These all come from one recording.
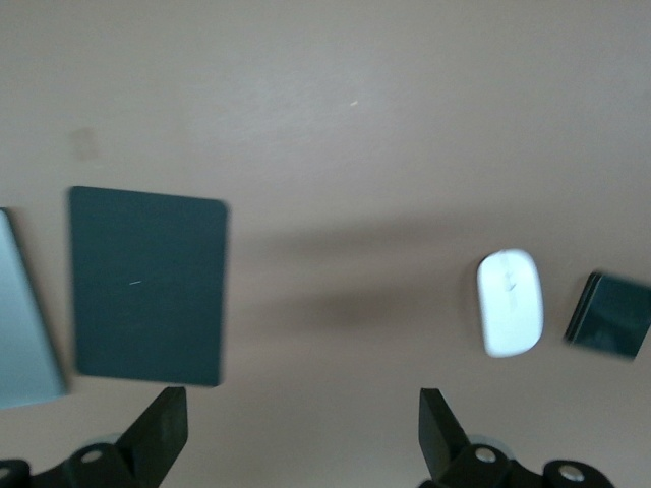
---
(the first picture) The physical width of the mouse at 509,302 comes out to 0.065 metres.
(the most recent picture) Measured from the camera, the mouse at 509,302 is 0.396 metres away.
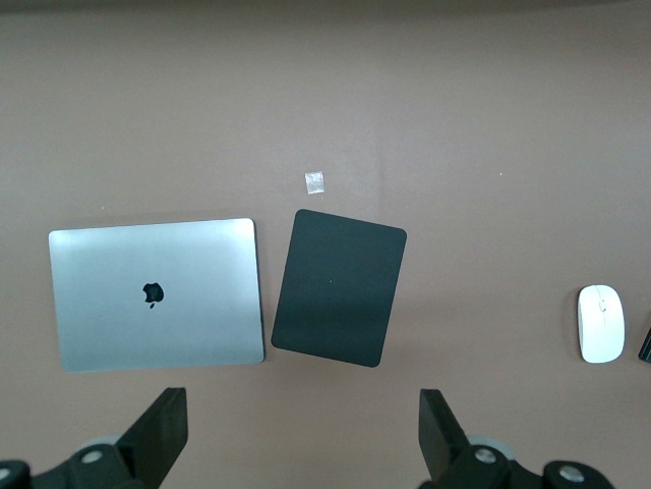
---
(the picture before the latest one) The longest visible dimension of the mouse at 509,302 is 0.114 metres.
